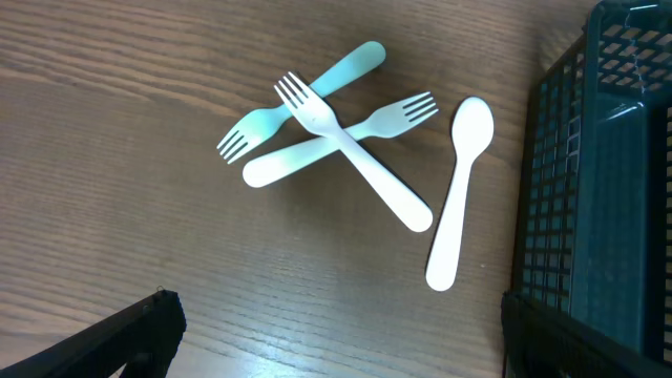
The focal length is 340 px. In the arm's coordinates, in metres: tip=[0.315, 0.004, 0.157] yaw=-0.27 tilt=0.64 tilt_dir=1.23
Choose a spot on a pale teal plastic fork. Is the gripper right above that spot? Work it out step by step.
Pale teal plastic fork: pixel (259, 124)
Where the gripper would land: (324, 273)
Offset right in the picture ≈ -0.052 m
Offset up in the picture ≈ 0.114 m
Picture right, in the arm's axes = (cos(yaw), sin(yaw)) = (cos(-0.27), sin(-0.27)) = (0.964, -0.267)
Picture up, in the arm's axes = (-sin(yaw), cos(yaw)) = (0.267, 0.964)
Move = offset right × picture right + offset up × picture up = -0.052 × (0.964, -0.267) + 0.114 × (0.267, 0.964) = (-0.020, 0.124) m
New position = tip + move = (0.315, 0.004) + (-0.020, 0.124) = (0.295, 0.128) m
Length of the move = √((-0.020)² + 0.124²) = 0.126 m
Lined up (within 0.02 m)? 0.126 ≥ 0.02, so no
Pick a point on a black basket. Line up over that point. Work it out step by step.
Black basket: pixel (624, 209)
Where the gripper would land: (324, 273)
Offset right in the picture ≈ 0.241 m
Offset up in the picture ≈ 0.052 m
Picture right, in the arm's axes = (cos(yaw), sin(yaw)) = (cos(-0.27), sin(-0.27)) = (0.964, -0.267)
Picture up, in the arm's axes = (-sin(yaw), cos(yaw)) = (0.267, 0.964)
Move = offset right × picture right + offset up × picture up = 0.241 × (0.964, -0.267) + 0.052 × (0.267, 0.964) = (0.246, -0.014) m
New position = tip + move = (0.315, 0.004) + (0.246, -0.014) = (0.561, -0.010) m
Length of the move = √(0.246² + (-0.014)²) = 0.246 m
Lined up already (within 0.02 m)? 0.246 ≥ 0.02, so no
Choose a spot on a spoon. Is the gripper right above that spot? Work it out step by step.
Spoon: pixel (475, 122)
Where the gripper would land: (324, 273)
Offset right in the picture ≈ 0.122 m
Offset up in the picture ≈ 0.122 m
Picture right, in the arm's axes = (cos(yaw), sin(yaw)) = (cos(-0.27), sin(-0.27)) = (0.964, -0.267)
Picture up, in the arm's axes = (-sin(yaw), cos(yaw)) = (0.267, 0.964)
Move = offset right × picture right + offset up × picture up = 0.122 × (0.964, -0.267) + 0.122 × (0.267, 0.964) = (0.150, 0.085) m
New position = tip + move = (0.315, 0.004) + (0.150, 0.085) = (0.465, 0.089) m
Length of the move = √(0.150² + 0.085²) = 0.172 m
Lined up (within 0.02 m)? 0.172 ≥ 0.02, so no
